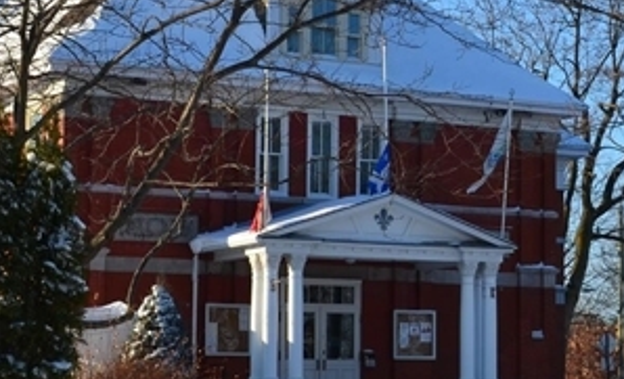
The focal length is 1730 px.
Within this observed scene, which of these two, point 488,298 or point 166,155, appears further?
point 488,298

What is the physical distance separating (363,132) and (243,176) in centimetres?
262

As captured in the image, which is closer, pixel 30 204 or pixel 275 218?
pixel 30 204

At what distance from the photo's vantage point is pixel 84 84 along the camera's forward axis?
1267 cm

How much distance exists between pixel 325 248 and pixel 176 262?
11.7 feet

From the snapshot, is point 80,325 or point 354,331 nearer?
point 80,325

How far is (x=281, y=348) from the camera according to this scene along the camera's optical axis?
35.9 metres

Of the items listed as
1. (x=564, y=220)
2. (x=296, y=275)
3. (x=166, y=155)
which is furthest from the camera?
(x=564, y=220)

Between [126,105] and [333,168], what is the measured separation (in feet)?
18.7

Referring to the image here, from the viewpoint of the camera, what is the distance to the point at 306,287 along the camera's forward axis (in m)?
37.1

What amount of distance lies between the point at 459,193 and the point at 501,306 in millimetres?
2987

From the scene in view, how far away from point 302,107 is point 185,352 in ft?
22.1

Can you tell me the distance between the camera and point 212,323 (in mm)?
36180

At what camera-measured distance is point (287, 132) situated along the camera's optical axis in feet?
119

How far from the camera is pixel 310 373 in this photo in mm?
36969

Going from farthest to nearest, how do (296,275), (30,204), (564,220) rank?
(564,220), (296,275), (30,204)

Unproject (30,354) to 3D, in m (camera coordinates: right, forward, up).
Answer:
(-1.58, 9.66, -0.93)

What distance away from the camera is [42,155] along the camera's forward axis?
10.1 metres

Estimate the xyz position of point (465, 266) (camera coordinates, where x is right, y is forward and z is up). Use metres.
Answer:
(3.20, 35.92, -1.61)

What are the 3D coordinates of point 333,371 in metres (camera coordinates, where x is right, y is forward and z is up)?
(0.47, 37.29, -3.94)

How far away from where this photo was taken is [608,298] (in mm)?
72072

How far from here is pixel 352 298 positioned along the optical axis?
124 ft

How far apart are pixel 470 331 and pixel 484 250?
5.79 feet
